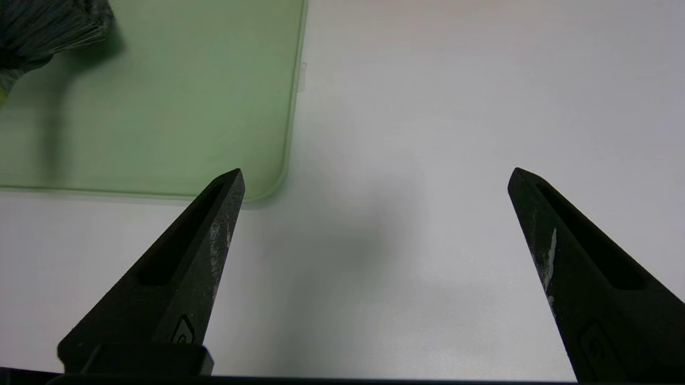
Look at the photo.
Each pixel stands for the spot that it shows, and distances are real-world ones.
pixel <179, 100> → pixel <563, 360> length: 38.4 cm
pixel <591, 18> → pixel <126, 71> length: 44.2 cm
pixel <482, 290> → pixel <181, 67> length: 33.6 cm
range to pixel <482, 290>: 26.2 cm
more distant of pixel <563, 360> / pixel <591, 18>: pixel <591, 18>
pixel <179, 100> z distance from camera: 32.6 cm
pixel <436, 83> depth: 30.9 cm
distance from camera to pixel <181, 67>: 33.4 cm
